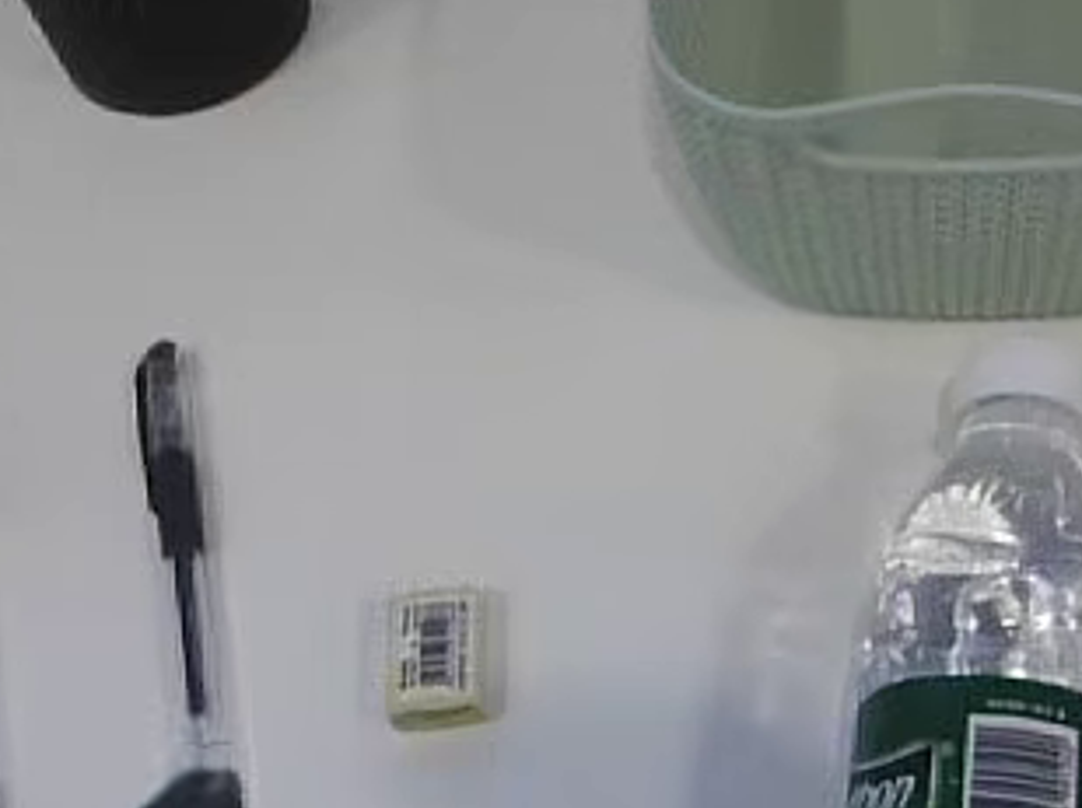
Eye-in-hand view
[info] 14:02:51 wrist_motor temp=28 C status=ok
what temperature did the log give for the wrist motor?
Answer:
28 c
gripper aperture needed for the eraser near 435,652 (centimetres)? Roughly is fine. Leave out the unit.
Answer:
3
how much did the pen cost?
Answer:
can't tell from a photo
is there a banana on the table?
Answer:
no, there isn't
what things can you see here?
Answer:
a pen, a small eraser with a barcode, a clear plastic bottle with a green label, a green basket and part of a black object.
